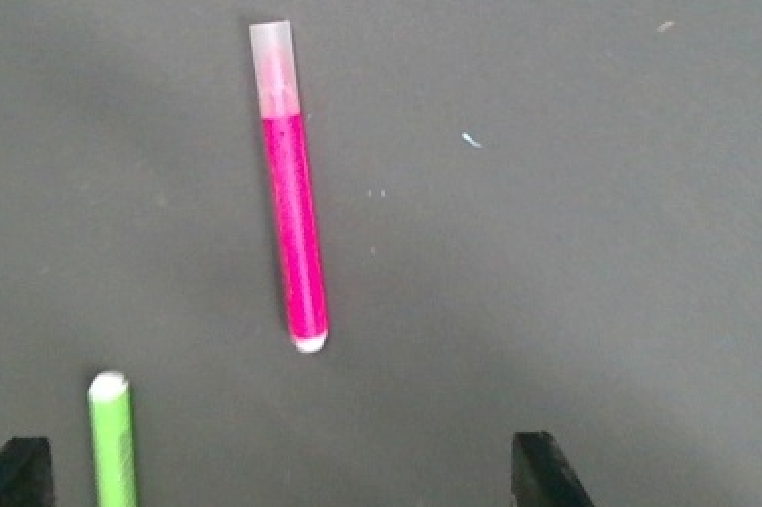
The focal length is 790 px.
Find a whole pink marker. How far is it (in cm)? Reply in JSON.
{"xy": [290, 187], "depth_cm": 30.8}
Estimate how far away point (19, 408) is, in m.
0.348
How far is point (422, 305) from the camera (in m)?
0.325
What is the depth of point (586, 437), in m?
0.334
